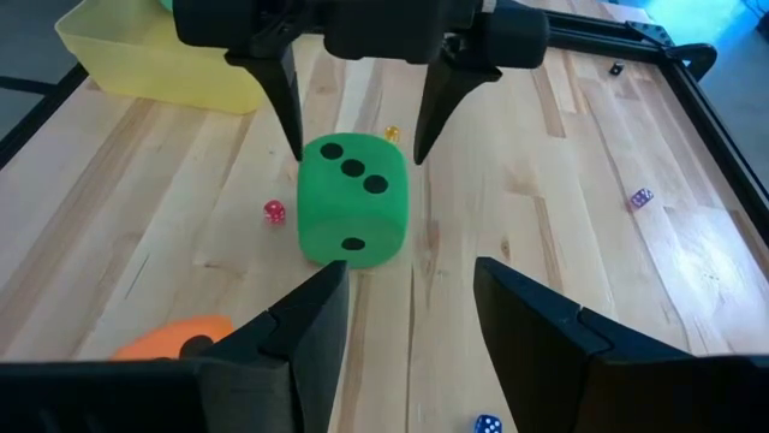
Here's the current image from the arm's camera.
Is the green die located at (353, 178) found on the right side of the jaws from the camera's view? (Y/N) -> N
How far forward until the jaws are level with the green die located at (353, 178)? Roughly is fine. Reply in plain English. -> The forward distance from the fingertips along the gripper's axis to the green die located at (353, 178) is 0.16m.
